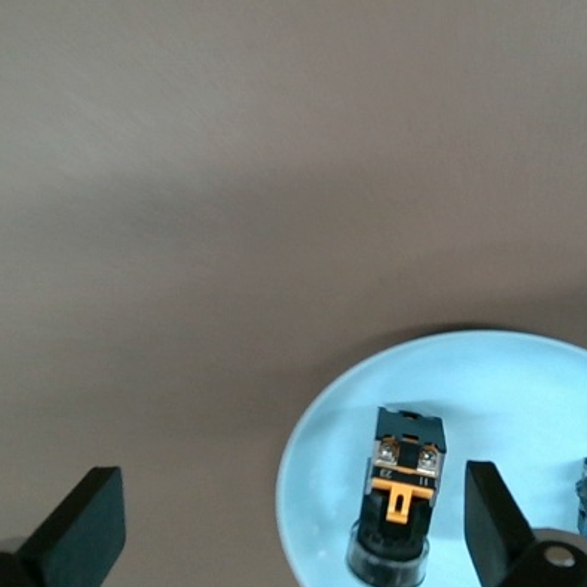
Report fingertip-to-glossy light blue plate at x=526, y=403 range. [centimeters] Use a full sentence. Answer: Right now, the glossy light blue plate at x=526, y=403 is 11.4cm from the gripper tips.
